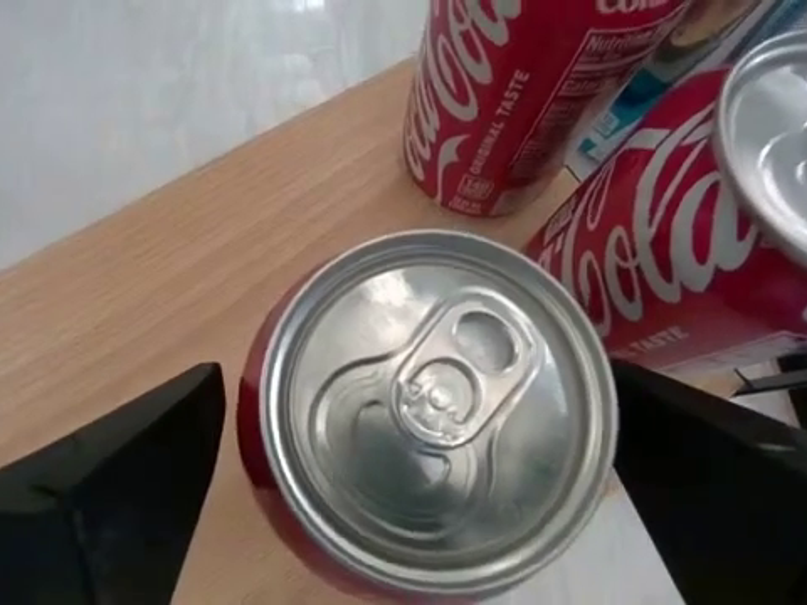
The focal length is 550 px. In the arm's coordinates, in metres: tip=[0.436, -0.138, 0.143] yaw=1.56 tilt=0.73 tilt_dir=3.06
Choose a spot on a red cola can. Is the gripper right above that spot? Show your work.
Red cola can: at (525, 64)
Where the gripper would land: (406, 396)
Offset right in the image ≈ 0.033 m
Offset up in the image ≈ 0.083 m
Image right, in the arm's axes = (cos(yaw), sin(yaw)) = (cos(1.56), sin(1.56)) = (0.011, 1.000)
Image up, in the arm's axes = (-sin(yaw), cos(yaw)) = (-1.000, 0.011)
Move = offset right × image right + offset up × image up = 0.033 × (0.011, 1.000) + 0.083 × (-1.000, 0.011) = (-0.083, 0.034) m
Goal = tip + move = (0.436, -0.138) + (-0.083, 0.034) = (0.353, -0.104) m
Distance to move = √((-0.083)² + 0.034²) = 0.090 m
Lined up (within 0.02 m)? 0.090 ≥ 0.02, so no
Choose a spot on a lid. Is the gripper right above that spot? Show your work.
Lid: at (806, 142)
Where the gripper would land: (406, 396)
Offset right in the image ≈ 0.076 m
Offset up in the image ≈ 0.045 m
Image right, in the arm's axes = (cos(yaw), sin(yaw)) = (cos(1.56), sin(1.56)) = (0.011, 1.000)
Image up, in the arm's axes = (-sin(yaw), cos(yaw)) = (-1.000, 0.011)
Move = offset right × image right + offset up × image up = 0.076 × (0.011, 1.000) + 0.045 × (-1.000, 0.011) = (-0.044, 0.076) m
Goal = tip + move = (0.436, -0.138) + (-0.044, 0.076) = (0.392, -0.062) m
Distance to move = √((-0.044)² + 0.076²) = 0.088 m
Lined up (within 0.02 m)? 0.088 ≥ 0.02, so no
